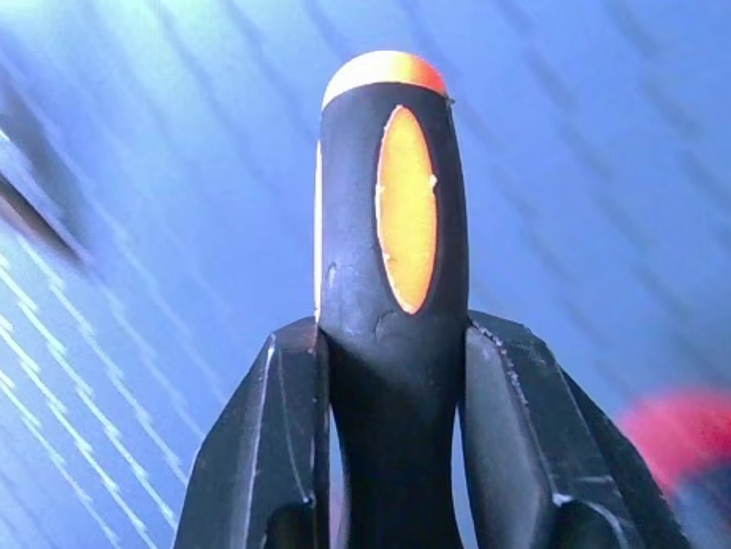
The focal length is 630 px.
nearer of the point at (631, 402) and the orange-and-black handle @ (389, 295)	the orange-and-black handle @ (389, 295)
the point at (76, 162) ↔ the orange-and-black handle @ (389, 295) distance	23 cm
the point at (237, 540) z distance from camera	6 cm
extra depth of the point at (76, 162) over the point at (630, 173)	7 cm
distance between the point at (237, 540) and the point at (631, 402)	19 cm
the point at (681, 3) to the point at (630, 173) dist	5 cm
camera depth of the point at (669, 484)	22 cm
